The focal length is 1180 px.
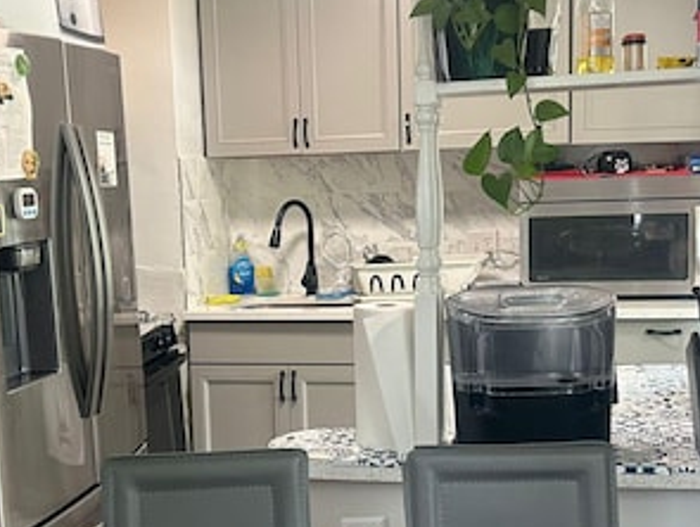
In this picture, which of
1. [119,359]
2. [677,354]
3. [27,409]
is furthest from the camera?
[677,354]

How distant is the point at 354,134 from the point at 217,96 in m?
0.55

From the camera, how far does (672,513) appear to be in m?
2.02

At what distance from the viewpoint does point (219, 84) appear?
453 cm

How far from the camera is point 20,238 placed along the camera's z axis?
8.22 feet

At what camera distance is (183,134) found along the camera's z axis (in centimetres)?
440

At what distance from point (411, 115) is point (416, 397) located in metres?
2.47

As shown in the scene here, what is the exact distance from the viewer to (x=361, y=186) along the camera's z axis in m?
4.81

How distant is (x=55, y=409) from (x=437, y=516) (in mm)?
1238

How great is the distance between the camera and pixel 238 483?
1691mm

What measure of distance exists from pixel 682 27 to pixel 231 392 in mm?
2064

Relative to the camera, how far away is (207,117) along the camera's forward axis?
456 centimetres

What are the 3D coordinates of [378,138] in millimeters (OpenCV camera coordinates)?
(105, -466, 4468)

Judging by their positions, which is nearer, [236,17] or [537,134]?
[537,134]

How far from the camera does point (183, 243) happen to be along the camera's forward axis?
439 centimetres

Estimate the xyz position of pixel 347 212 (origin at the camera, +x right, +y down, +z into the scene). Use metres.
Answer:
(-0.01, -0.21, 4.83)

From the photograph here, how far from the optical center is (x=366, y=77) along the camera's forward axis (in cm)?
444

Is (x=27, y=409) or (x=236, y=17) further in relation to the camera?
(x=236, y=17)

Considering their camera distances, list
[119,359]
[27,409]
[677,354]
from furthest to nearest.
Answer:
[677,354] > [119,359] > [27,409]

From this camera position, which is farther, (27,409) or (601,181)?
(601,181)

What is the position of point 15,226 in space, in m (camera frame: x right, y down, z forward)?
(-0.71, -0.08, 2.48)

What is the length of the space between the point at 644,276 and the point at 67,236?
2.19 metres

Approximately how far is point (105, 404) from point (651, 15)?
2487 mm
